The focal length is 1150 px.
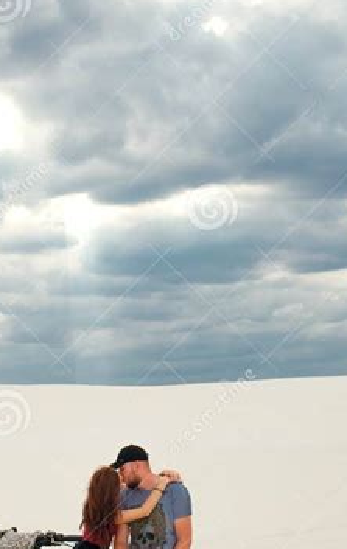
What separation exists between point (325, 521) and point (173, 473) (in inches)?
353

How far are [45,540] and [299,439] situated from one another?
16045mm

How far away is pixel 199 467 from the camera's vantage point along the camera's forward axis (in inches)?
786

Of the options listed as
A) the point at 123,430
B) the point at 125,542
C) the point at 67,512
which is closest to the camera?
the point at 125,542

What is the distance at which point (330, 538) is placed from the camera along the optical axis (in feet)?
48.8

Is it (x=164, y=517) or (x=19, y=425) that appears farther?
(x=19, y=425)

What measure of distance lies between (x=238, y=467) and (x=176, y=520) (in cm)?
1270

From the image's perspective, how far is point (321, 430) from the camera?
24.4m

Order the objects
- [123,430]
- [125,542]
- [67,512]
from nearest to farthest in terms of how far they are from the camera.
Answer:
[125,542], [67,512], [123,430]

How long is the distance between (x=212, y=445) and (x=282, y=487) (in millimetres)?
4137

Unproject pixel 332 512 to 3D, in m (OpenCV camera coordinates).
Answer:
(2.27, 3.42, 16.47)

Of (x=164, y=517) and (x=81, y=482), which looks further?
(x=81, y=482)

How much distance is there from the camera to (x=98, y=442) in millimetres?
23148

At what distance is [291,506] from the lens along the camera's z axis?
55.3ft

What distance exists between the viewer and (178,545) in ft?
24.2

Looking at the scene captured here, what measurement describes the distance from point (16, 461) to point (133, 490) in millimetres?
13874

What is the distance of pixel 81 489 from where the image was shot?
18.5m

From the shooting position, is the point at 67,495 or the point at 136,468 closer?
the point at 136,468

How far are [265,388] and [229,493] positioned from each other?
45.7 feet

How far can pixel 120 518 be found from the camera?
7.23 metres

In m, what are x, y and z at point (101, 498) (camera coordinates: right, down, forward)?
(-0.45, 1.42, 7.20)

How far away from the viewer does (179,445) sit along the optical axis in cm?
2223

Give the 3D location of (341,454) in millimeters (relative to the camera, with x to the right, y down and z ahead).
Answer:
(3083, 3323, 21171)
